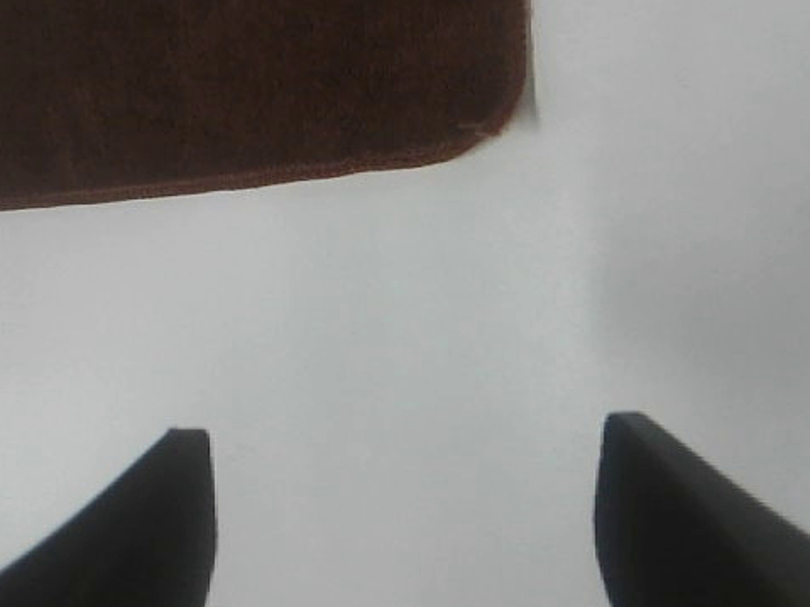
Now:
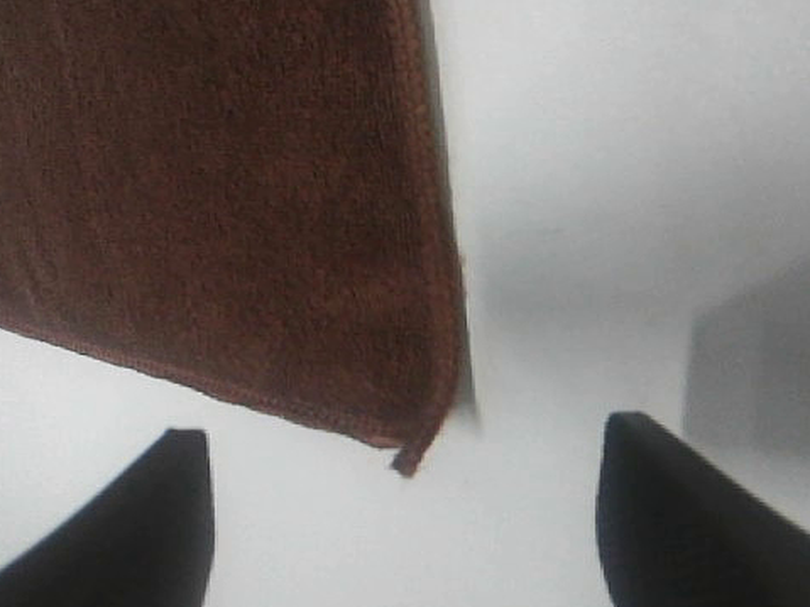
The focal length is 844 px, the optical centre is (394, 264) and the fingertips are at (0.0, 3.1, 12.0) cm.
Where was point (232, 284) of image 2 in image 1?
[311, 66]
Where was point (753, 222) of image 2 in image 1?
out of view
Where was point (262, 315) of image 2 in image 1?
[342, 84]
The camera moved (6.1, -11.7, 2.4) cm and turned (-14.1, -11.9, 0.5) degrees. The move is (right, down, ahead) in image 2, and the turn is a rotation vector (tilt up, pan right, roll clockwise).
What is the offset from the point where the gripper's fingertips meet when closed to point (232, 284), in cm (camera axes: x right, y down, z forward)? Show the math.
Match in image 1: (311, 66)
Lens distortion: small
Corrected for the turn = (311, 66) rotated by (14.1, 11.9, -0.5) degrees = (485, -173)
Shift in y = -173 − 284 = -457 px
Pixels from centre = -173 − 264 = -437 px
Depth = (focal length × move down − pixels from centre × move ahead) ÷ shift = (844 × (-11.7) − (-437) × 2.4) ÷ (-457) = (-9874.8 − (-1048.8)) ÷ (-457) = -8826 ÷ (-457) = 19.3 cm
Right of the camera = (x − centre x) × depth ÷ focal length = (232 − 394) × 19.3 ÷ 844 = -3.7 cm
Down from the camera = (y − centre y) × depth ÷ focal length = (284 − 264) × 19.3 ÷ 844 = 0.5 cm
Offset = (right, down, depth) − fingertips = (-3.7, 0.5, 19.3) − (0.0, 3.1, 12.0) = (-3.7, -2.6, 7.3) cm
Between the fingers? no
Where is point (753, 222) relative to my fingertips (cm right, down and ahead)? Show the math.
Match in image 1: out of view, so can't triangulate
Estimated depth ≈ 11.9 cm
Right of the camera = (x − centre x) × depth ÷ focal length = (753 − 394) × 11.9 ÷ 844 = 5.1 cm
Down from the camera = (y − centre y) × depth ÷ focal length = (222 − 264) × 11.9 ÷ 844 = -0.6 cm
Offset = (right, down, depth) − fingertips = (5.1, -0.6, 11.9) − (0.0, 3.1, 12.0) = (5.1, -3.7, -0.1) cm
Between the fingers? no
